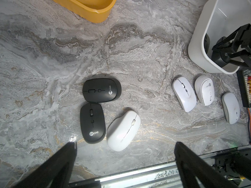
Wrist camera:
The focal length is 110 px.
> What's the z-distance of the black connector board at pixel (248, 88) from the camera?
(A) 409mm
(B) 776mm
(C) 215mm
A
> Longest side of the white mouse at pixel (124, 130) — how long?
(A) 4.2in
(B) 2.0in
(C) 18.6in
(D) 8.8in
A
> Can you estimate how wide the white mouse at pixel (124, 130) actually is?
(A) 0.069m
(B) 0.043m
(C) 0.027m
A
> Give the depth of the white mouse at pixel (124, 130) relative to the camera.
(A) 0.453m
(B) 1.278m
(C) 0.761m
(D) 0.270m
D
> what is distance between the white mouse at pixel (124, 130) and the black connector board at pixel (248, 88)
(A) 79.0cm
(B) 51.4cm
B
